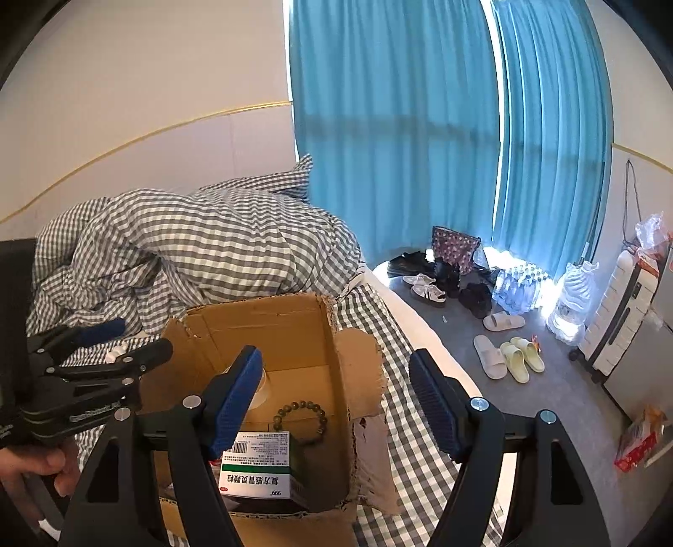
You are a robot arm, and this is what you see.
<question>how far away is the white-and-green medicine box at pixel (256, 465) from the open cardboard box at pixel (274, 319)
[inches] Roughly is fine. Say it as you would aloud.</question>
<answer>Eight inches.</answer>
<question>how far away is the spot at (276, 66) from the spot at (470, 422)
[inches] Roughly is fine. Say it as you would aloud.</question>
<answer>Fifty-nine inches.</answer>
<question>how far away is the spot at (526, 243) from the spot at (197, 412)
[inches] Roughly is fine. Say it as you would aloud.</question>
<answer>Eighty-nine inches.</answer>
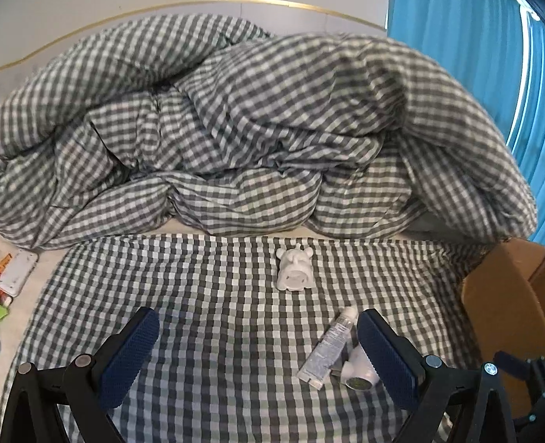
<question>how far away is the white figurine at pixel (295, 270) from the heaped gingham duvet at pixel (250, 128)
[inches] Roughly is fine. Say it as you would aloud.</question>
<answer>Eight inches.</answer>
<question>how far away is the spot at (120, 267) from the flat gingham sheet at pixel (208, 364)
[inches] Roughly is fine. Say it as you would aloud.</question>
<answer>Eight inches.</answer>
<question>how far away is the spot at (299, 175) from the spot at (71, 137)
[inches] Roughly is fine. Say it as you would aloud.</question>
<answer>Fifteen inches.</answer>
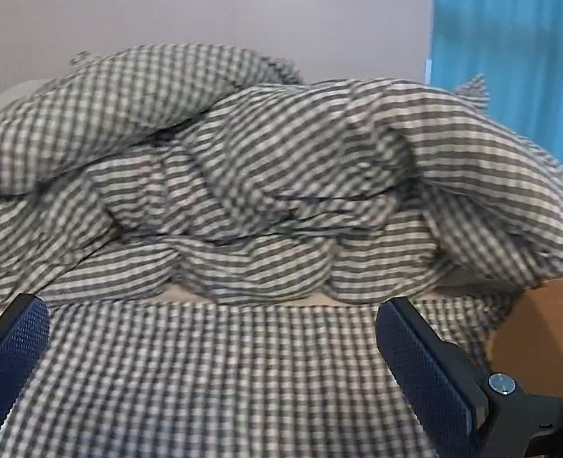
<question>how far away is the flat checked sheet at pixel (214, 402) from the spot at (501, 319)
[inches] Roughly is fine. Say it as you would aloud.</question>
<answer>Nineteen inches.</answer>
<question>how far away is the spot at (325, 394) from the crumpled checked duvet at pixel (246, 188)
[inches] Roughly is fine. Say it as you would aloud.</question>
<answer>Twelve inches.</answer>
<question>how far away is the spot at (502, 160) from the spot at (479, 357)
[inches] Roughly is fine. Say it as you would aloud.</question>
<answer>Eleven inches.</answer>
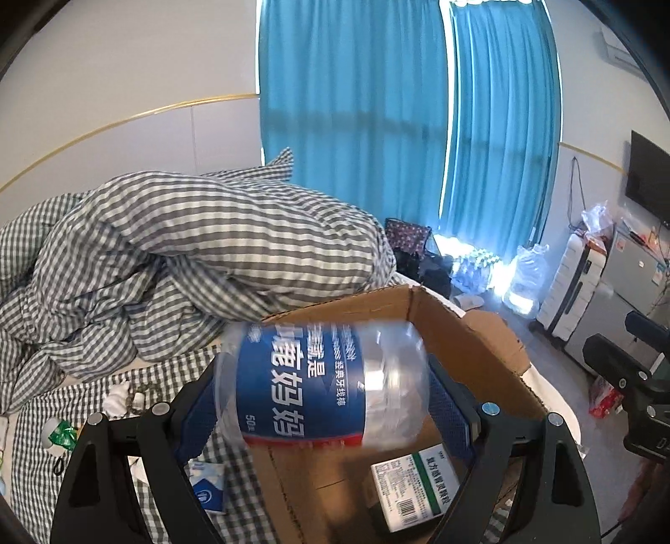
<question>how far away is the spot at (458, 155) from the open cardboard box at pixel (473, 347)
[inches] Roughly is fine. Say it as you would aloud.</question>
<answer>Eighty-three inches.</answer>
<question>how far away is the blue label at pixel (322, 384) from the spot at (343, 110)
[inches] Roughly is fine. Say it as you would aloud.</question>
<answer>Sixty-three inches.</answer>
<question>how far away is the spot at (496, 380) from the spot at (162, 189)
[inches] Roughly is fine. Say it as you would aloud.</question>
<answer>Nineteen inches.</answer>
